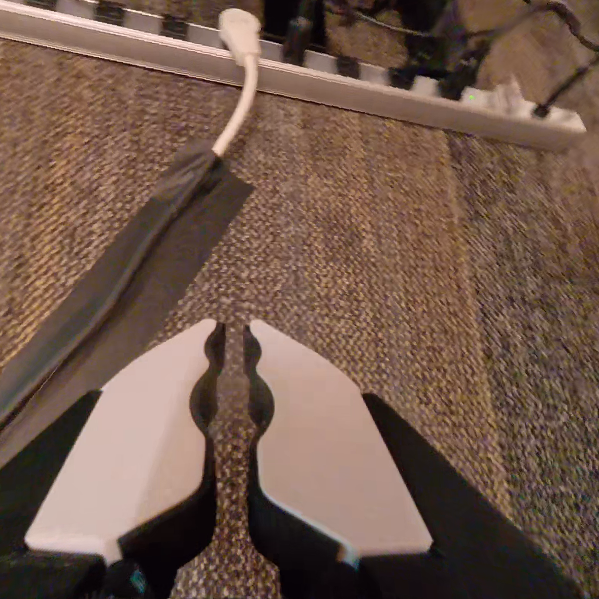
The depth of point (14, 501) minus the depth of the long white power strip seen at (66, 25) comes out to -0.350 metres.
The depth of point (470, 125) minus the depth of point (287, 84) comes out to 0.078 metres.
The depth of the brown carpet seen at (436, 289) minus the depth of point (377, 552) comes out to 0.396 metres.
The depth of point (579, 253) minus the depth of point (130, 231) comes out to 0.189 metres.
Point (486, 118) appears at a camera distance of 0.561 metres.
